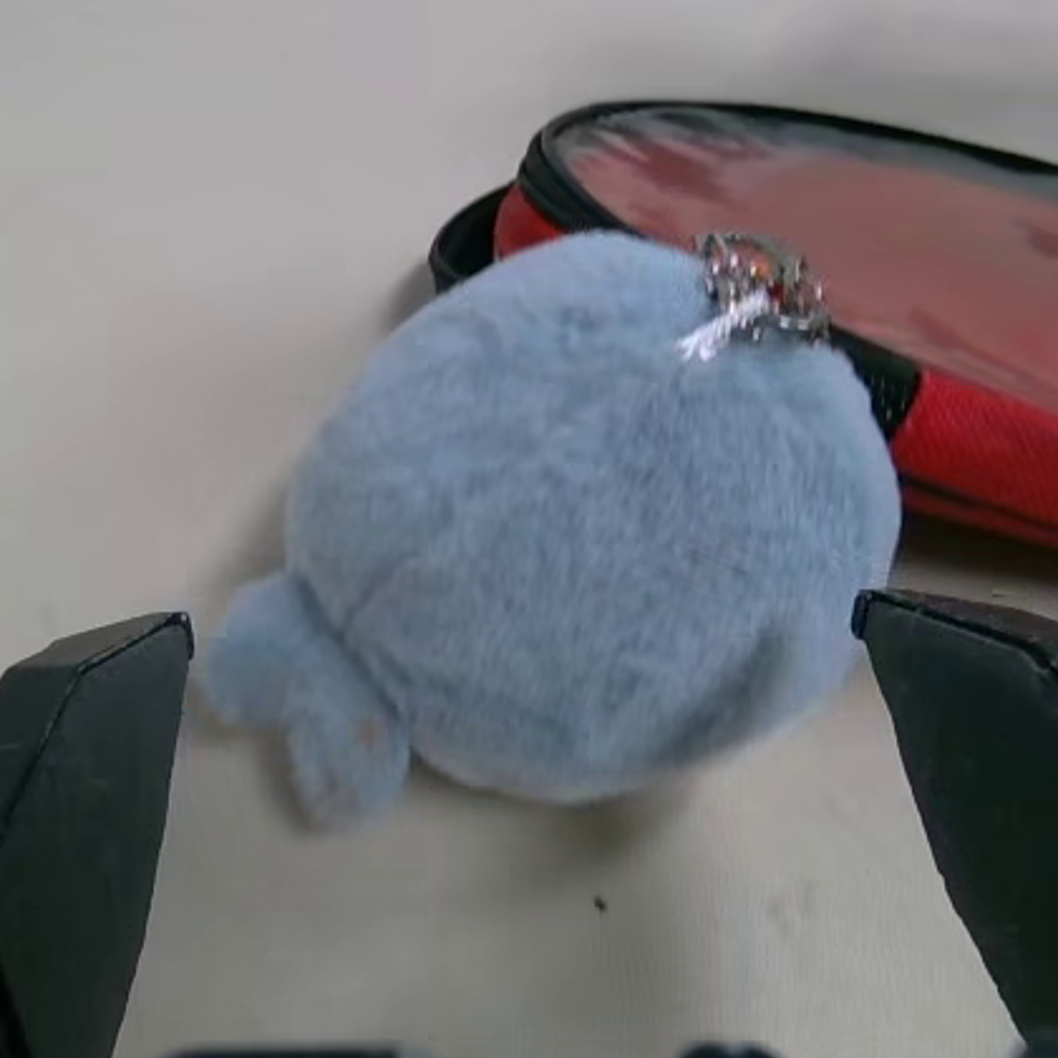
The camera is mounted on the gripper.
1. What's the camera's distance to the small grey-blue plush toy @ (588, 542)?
11.1 cm or so.
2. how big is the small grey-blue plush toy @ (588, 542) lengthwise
Estimated 9.1 cm.
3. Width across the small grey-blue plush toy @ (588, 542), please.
About 6.4 cm.
